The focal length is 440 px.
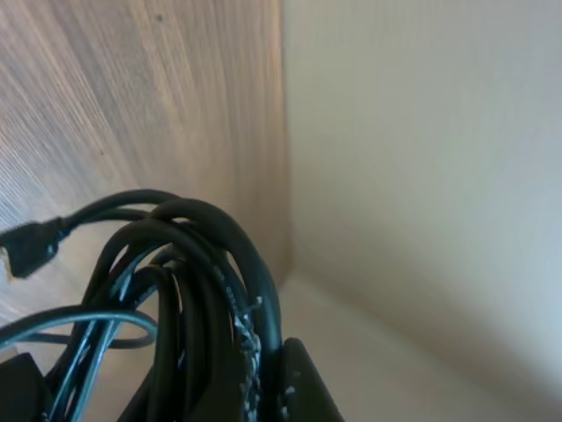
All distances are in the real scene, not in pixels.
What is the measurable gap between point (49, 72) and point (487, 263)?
1.777 feet

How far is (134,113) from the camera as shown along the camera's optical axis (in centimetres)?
35.0

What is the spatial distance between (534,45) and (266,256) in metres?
0.550

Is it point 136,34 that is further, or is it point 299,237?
point 299,237

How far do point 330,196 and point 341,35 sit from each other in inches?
11.16

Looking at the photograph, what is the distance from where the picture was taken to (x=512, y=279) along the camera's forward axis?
1.879 feet

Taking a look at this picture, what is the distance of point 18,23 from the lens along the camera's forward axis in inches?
9.43

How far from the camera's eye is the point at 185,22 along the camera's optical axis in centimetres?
35.1

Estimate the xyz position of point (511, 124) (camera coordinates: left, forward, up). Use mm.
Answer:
(-214, 408, 80)

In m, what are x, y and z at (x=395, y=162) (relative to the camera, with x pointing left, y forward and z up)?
(-0.140, 0.538, 0.059)

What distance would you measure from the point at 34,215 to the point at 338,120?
1.184 ft

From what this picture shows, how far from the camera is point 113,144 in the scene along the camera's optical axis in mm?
347

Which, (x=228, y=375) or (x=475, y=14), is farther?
(x=475, y=14)

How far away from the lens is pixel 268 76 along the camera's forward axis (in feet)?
1.650

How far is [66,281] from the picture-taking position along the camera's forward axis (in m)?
0.373

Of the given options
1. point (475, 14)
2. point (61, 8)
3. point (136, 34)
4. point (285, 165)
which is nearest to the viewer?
point (61, 8)

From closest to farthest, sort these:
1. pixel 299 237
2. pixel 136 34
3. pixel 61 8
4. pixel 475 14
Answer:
pixel 61 8
pixel 136 34
pixel 475 14
pixel 299 237

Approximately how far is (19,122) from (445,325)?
71.7 cm

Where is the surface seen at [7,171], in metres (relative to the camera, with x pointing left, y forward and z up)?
(0.178, 0.277, 0.025)

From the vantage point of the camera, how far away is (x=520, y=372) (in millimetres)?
735

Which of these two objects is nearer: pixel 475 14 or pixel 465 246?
pixel 475 14

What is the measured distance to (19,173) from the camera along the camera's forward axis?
0.937ft

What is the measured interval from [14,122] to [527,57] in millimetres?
383
